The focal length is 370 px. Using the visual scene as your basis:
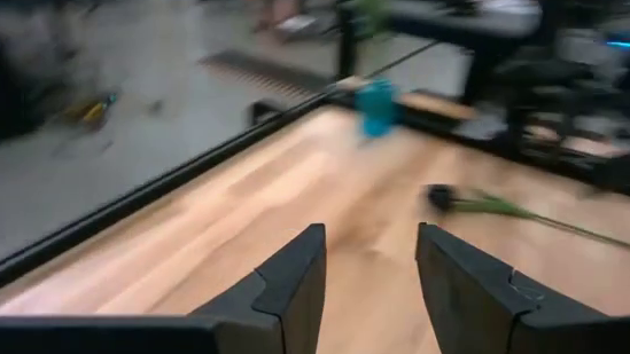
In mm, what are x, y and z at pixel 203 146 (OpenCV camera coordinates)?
(-675, -190, 2319)

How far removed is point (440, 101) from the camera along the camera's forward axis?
795 millimetres

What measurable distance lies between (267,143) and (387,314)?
0.367m

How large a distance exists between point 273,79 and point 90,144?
1.592 meters

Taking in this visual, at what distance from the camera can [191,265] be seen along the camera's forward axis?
407mm

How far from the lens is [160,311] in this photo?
35.8 centimetres

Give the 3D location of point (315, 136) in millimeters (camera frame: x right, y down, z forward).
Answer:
(1, -71, 662)

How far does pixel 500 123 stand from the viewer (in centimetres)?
61.9

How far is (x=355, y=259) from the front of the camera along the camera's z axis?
422 millimetres

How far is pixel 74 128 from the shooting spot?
243.0 cm

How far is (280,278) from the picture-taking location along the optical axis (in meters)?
0.071

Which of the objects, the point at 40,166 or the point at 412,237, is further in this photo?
the point at 40,166

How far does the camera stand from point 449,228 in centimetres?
47.0

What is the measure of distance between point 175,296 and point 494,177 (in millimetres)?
482

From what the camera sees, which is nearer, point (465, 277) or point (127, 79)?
point (465, 277)

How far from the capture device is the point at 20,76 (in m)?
2.183

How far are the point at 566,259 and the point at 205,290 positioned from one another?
1.365ft

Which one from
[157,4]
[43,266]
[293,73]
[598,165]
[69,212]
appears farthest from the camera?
[157,4]

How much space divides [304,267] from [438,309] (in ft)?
0.119

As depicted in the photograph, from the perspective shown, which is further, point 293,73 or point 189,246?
point 293,73

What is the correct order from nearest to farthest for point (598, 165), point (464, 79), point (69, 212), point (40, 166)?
1. point (598, 165)
2. point (464, 79)
3. point (69, 212)
4. point (40, 166)

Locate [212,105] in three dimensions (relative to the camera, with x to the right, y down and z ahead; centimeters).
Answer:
(-75.4, -53.0, 281.6)

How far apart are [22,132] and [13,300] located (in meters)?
2.457
